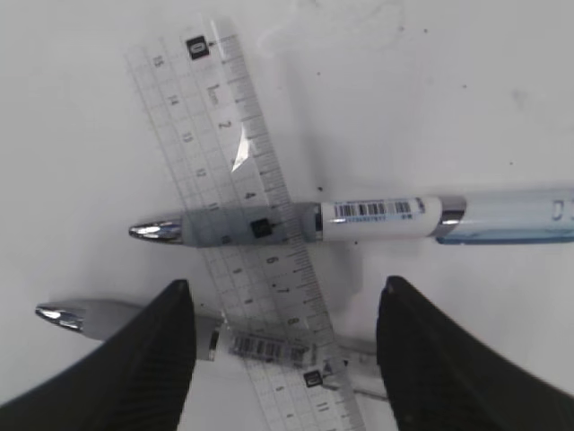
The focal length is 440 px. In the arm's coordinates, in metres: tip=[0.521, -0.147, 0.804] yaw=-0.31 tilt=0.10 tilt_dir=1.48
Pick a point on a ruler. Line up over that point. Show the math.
Ruler: at (190, 74)
Spot straight below the gripper: (284, 276)
Gap right in the image ≈ -0.023 m
Gap up in the image ≈ 0.057 m
Image right, in the arm's axes = (cos(yaw), sin(yaw)) = (cos(-0.31), sin(-0.31)) = (0.952, -0.305)
Image up, in the arm's axes = (-sin(yaw), cos(yaw)) = (0.305, 0.952)
Move = gap right · image right + gap up · image up = -0.023 · (0.952, -0.305) + 0.057 · (0.305, 0.952) = (-0.005, 0.061) m
New position = tip + move = (0.521, -0.147) + (-0.005, 0.061) = (0.516, -0.086) m
Distance to move = √((-0.005)² + 0.061²) = 0.061 m
Lined up to begin with (within 0.02 m)? 0.061 ≥ 0.02, so no
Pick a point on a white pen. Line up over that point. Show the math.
White pen: at (495, 217)
Spot straight below the gripper: (284, 276)
Gap right in the image ≈ 0.061 m
Gap up in the image ≈ 0.017 m
Image right, in the arm's axes = (cos(yaw), sin(yaw)) = (cos(-0.31), sin(-0.31)) = (0.952, -0.305)
Image up, in the arm's axes = (-sin(yaw), cos(yaw)) = (0.305, 0.952)
Move = gap right · image right + gap up · image up = 0.061 · (0.952, -0.305) + 0.017 · (0.305, 0.952) = (0.063, -0.002) m
New position = tip + move = (0.521, -0.147) + (0.063, -0.002) = (0.584, -0.149) m
Distance to move = √(0.063² + (-0.002)²) = 0.063 m
Lined up to begin with (within 0.02 m)? 0.063 ≥ 0.02, so no
